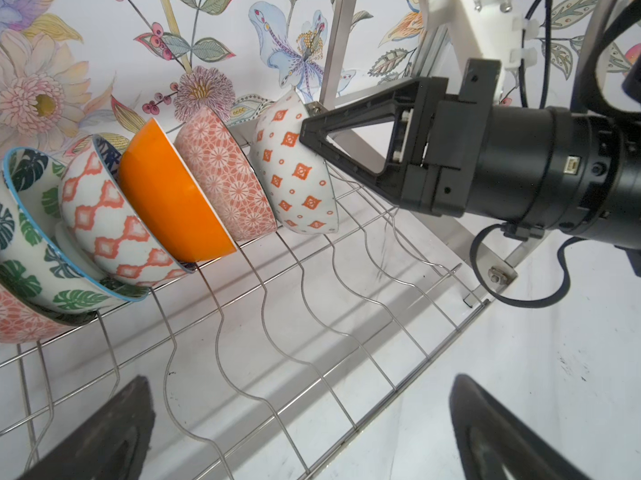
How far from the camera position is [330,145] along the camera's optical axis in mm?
193

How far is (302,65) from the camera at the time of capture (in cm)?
48.7

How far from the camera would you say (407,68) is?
2.106ft

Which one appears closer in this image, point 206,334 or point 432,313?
point 206,334

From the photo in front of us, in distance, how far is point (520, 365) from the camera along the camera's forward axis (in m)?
0.30

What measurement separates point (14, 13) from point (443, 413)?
499 mm

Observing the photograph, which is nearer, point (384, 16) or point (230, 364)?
point (230, 364)

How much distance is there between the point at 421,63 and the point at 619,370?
565 mm

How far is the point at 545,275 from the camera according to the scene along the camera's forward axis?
366mm

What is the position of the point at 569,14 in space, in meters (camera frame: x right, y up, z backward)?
(0.369, 0.315, -0.455)

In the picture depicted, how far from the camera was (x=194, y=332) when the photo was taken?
26.4 centimetres

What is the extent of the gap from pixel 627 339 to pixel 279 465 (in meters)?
0.36

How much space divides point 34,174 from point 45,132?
174 millimetres

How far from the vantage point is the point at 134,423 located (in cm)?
8.4

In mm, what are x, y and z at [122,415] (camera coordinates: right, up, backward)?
(-52, -43, -80)

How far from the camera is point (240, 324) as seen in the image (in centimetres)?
27.5

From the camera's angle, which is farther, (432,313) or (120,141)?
(120,141)

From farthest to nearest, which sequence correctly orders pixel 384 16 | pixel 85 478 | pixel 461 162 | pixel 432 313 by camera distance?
pixel 384 16 > pixel 432 313 > pixel 461 162 > pixel 85 478

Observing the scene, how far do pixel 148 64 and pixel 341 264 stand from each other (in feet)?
1.05

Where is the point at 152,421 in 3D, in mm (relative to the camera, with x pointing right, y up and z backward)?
(-54, -54, -98)

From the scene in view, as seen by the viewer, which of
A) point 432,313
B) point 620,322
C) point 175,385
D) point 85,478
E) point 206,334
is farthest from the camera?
point 620,322

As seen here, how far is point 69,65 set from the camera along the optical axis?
29.5 centimetres

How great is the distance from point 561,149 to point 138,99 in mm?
421
